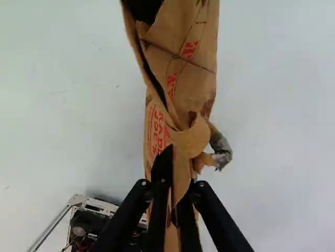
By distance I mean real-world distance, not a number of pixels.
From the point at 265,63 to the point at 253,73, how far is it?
0.200 ft

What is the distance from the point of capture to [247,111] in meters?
0.55

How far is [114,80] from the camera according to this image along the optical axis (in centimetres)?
50.6

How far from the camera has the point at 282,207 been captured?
700mm

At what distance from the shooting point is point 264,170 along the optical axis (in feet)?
2.06

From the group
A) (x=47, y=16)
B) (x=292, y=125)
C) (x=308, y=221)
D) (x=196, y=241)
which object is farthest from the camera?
(x=308, y=221)

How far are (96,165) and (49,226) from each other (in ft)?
0.86

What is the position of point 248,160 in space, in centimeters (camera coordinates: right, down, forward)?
(37.5, 14.7, 61.1)

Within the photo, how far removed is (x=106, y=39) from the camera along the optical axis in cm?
47.0

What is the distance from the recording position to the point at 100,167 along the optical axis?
23.73 inches

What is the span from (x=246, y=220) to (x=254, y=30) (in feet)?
3.08

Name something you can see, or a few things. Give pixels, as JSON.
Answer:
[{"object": "bag", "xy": [189, 79]}]

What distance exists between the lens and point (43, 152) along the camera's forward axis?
58.2cm

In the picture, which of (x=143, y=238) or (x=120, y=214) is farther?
(x=143, y=238)

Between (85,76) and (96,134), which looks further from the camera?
(96,134)

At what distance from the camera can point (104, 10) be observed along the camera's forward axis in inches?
17.49

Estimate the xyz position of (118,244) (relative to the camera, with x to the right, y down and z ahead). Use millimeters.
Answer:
(-36, 77, 83)

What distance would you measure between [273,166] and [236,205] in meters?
0.28
